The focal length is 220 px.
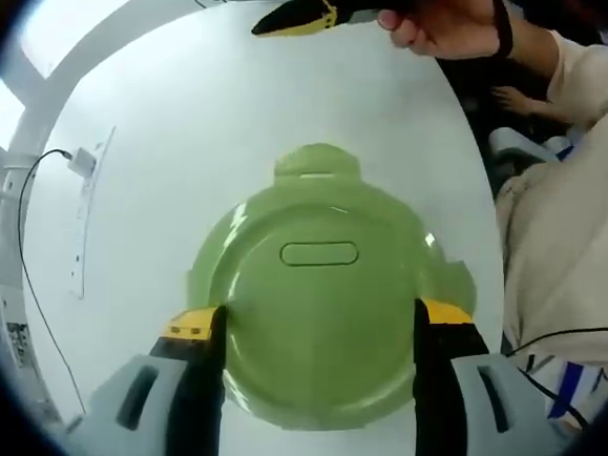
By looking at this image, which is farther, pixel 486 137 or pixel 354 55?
pixel 486 137

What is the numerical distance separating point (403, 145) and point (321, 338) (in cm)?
20.5

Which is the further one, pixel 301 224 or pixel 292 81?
pixel 292 81

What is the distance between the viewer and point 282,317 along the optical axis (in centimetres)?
11.6

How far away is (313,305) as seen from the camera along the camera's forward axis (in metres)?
0.117

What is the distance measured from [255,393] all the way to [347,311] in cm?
7.8

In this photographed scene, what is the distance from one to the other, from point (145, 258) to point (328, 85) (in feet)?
0.987

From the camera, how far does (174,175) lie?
0.222 m

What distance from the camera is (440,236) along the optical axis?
190 mm

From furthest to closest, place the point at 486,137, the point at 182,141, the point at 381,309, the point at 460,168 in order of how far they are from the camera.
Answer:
the point at 486,137
the point at 182,141
the point at 460,168
the point at 381,309

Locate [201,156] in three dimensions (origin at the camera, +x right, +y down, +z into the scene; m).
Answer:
(-0.119, -0.080, 0.225)

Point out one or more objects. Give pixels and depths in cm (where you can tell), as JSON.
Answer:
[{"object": "black cable", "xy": [23, 202]}, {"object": "round green container", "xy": [316, 313], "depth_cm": 11.5}]

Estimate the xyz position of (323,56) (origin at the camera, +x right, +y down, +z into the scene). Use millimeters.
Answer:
(25, -247, 249)

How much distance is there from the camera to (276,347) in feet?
0.366

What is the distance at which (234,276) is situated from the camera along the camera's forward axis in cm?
12.6

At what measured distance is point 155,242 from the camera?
0.208 metres

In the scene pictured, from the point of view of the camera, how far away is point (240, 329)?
114 mm

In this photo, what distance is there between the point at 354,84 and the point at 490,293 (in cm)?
30.0
